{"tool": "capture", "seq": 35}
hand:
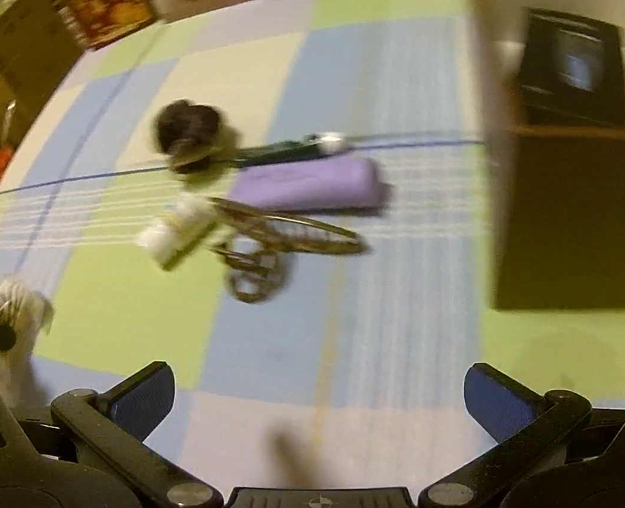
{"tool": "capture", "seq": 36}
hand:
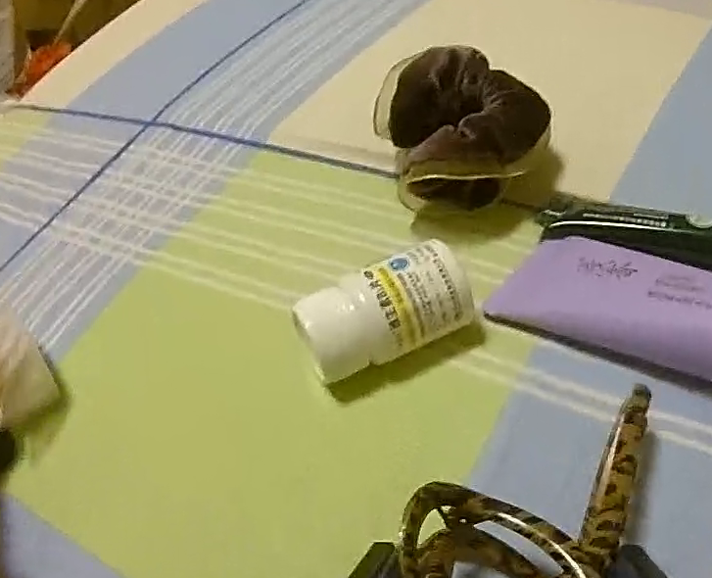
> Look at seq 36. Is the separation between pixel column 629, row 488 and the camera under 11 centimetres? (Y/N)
N.
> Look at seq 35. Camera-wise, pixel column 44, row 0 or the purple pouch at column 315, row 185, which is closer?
The purple pouch at column 315, row 185.
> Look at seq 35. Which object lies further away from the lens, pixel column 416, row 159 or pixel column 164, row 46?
Pixel column 164, row 46.
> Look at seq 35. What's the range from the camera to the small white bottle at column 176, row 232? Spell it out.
Twenty-eight centimetres.
